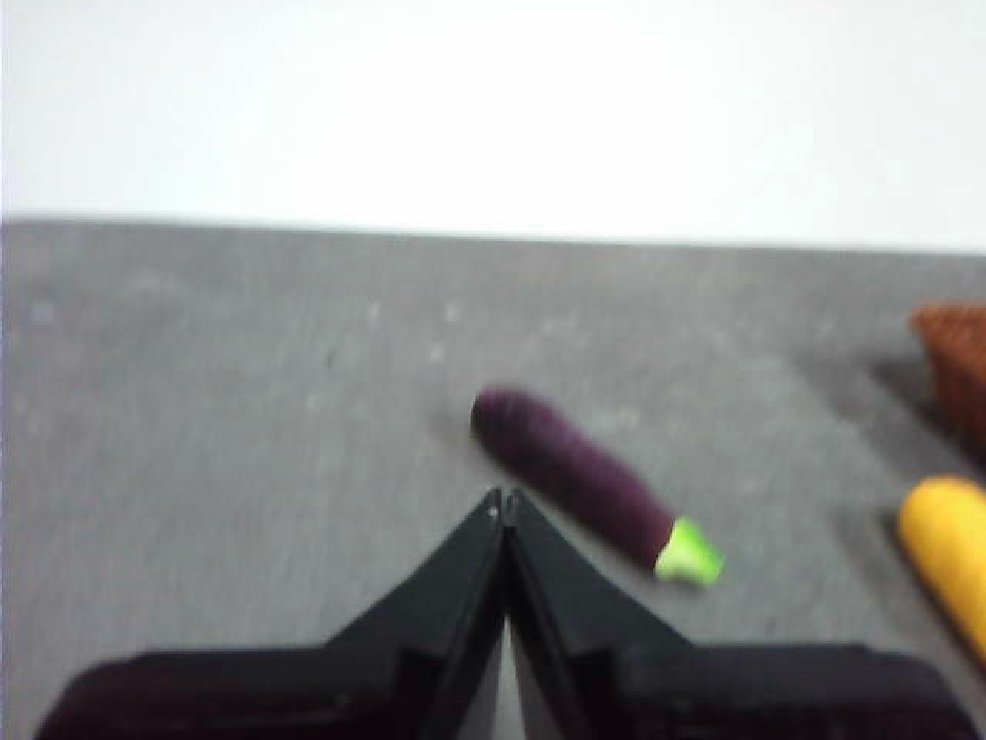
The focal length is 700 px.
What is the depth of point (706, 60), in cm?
68.7
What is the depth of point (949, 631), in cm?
33.0
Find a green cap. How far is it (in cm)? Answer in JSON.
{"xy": [689, 558], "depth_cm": 32.3}
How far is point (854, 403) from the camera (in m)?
0.508
